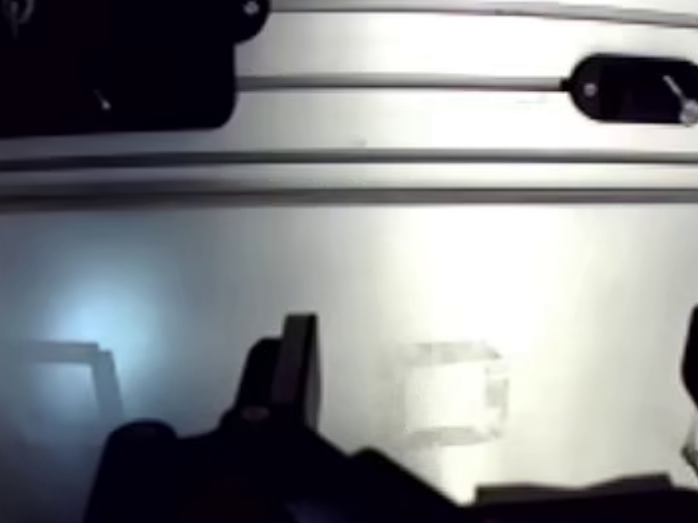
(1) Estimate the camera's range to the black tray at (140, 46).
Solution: Close to 45.5 centimeters.
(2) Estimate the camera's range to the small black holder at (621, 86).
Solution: Close to 47.2 centimeters.
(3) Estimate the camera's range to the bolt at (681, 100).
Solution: Close to 47.2 centimeters.
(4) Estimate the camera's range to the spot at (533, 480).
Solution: Close to 61.6 centimeters.
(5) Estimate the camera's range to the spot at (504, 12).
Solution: Close to 46.5 centimeters.
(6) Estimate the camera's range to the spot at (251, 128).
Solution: Close to 49.0 centimeters.
